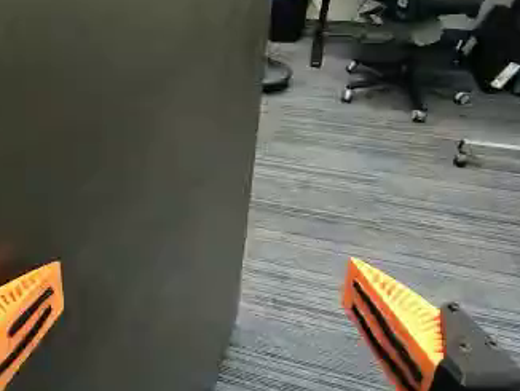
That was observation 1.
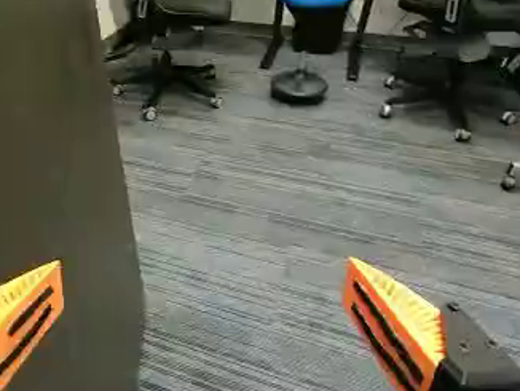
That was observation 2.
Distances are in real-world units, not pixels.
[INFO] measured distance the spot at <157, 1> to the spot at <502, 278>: 1.7 m
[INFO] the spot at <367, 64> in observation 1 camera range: 2.4 m
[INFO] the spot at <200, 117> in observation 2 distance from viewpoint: 2.0 m
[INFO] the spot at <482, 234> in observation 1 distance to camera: 1.5 m
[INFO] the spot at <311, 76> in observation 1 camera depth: 2.4 m
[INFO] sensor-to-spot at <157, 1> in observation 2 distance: 1.7 m
